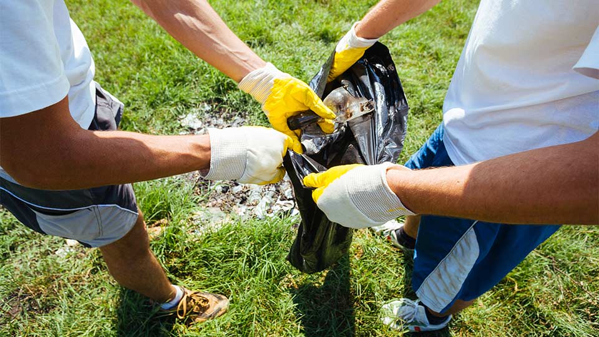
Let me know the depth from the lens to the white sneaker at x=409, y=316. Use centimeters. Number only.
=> 144.5
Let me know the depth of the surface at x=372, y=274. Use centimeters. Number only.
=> 155.9
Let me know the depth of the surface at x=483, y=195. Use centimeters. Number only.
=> 82.7
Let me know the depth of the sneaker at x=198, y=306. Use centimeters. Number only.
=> 145.7
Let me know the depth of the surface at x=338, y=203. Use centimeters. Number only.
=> 101.4
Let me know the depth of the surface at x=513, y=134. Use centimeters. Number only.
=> 99.7
